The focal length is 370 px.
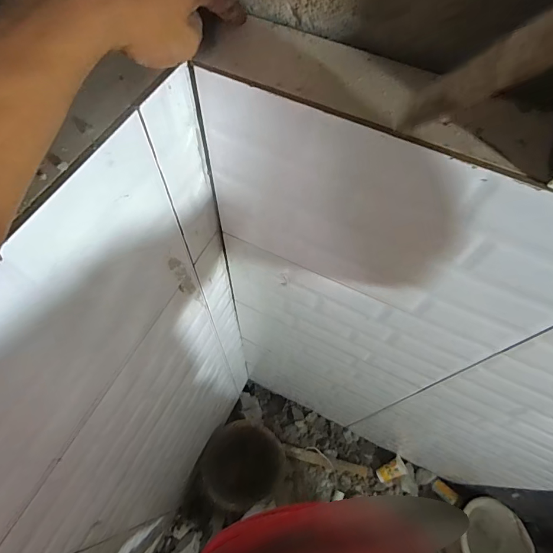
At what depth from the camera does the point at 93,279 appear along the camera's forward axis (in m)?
0.330

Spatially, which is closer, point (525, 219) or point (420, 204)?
point (525, 219)

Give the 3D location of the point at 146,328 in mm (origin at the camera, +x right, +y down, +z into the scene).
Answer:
(-159, 64, 456)

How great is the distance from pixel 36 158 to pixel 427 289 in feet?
1.282

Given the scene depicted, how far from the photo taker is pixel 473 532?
1.226 metres

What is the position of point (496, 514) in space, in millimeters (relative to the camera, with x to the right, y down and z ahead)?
(717, 775, 1216)

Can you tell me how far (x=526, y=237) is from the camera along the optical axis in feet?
0.999

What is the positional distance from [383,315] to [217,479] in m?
0.933

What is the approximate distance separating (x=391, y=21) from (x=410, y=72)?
0.042 meters

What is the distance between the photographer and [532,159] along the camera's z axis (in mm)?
280

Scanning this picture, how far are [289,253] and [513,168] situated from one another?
29.5 cm

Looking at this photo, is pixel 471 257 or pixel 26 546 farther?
pixel 26 546

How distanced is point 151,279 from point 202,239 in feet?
0.361

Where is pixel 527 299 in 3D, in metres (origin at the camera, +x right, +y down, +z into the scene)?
(0.250, 0.023, 0.372)

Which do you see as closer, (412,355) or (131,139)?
(131,139)

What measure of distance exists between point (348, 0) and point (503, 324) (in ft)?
1.194

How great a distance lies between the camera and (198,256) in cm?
51.9

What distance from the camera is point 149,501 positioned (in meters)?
0.848

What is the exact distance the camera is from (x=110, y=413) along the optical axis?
462mm

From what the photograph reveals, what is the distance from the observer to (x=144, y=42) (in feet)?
0.807

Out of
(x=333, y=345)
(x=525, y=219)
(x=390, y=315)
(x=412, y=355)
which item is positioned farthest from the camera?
(x=333, y=345)

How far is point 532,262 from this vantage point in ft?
1.056

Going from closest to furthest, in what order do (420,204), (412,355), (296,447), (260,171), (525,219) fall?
(525,219)
(420,204)
(260,171)
(412,355)
(296,447)
